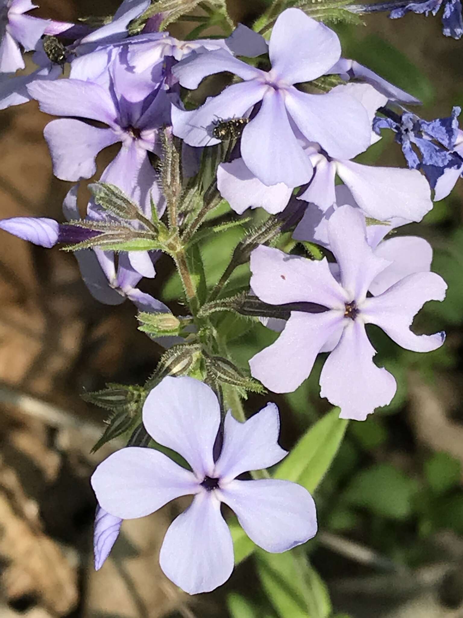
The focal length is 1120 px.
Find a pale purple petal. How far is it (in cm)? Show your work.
Location: (139, 482)
Endpoints: (92, 485), (195, 478)
Apparent size = sqrt((195 - 92)^2 + (485 - 478)^2) = 103 px
Physical size: about 1.2 cm
Depth = focal length * physical size / apparent size = 1120 * 1.2 / 103 = 13.0 cm
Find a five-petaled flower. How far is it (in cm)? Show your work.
Location: (206, 482)
Endpoints: (143, 421), (286, 549)
Apparent size = sqrt((286 - 143)^2 + (549 - 421)^2) = 192 px
Physical size: about 2.3 cm
Depth = focal length * physical size / apparent size = 1120 * 2.3 / 192 = 13.4 cm
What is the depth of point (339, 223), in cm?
13.7
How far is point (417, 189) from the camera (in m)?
0.143
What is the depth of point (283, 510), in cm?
13.6
